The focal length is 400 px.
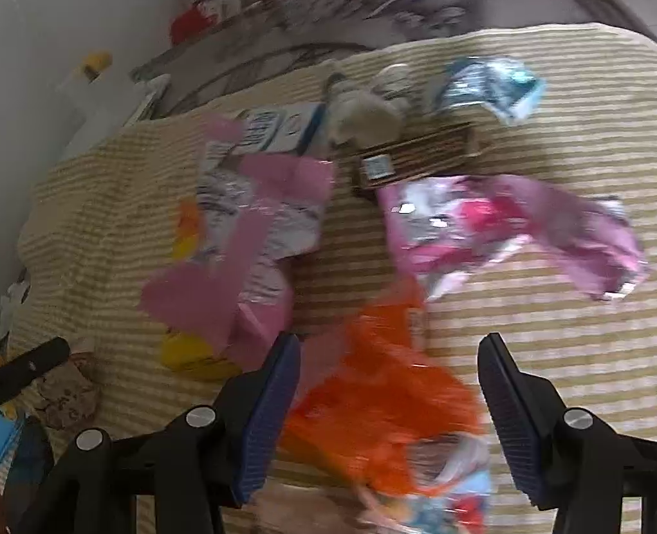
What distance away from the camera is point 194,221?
0.895 feet

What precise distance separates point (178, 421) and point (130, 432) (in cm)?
23.2

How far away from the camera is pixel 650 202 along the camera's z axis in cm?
17.1

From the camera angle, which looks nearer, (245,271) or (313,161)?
(245,271)

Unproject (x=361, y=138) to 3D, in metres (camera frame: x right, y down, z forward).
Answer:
(0.022, -0.091, 0.269)

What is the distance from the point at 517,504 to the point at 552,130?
22.7cm

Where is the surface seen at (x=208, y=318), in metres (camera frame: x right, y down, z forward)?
(-0.060, 0.025, 0.189)

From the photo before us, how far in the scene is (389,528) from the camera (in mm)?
141

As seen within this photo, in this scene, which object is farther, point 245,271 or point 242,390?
point 245,271

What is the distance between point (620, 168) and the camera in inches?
7.43

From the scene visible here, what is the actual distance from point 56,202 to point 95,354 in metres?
0.259

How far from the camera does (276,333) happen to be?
195mm

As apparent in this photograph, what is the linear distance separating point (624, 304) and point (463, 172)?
0.115m

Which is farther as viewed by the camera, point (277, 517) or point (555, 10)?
point (555, 10)

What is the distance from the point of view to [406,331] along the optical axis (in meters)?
0.179

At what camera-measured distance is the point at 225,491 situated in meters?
0.067

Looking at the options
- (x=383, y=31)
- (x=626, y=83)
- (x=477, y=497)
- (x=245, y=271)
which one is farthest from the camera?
(x=383, y=31)

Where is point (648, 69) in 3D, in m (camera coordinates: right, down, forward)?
(0.248, -0.157, 0.207)

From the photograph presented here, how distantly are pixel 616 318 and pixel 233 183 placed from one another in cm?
20.3

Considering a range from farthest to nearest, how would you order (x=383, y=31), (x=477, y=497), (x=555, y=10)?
(x=383, y=31) > (x=555, y=10) > (x=477, y=497)

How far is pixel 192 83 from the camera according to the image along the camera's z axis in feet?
1.687

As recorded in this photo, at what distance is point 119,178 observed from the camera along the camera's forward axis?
1.410ft

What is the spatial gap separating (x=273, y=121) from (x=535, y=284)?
0.218 m
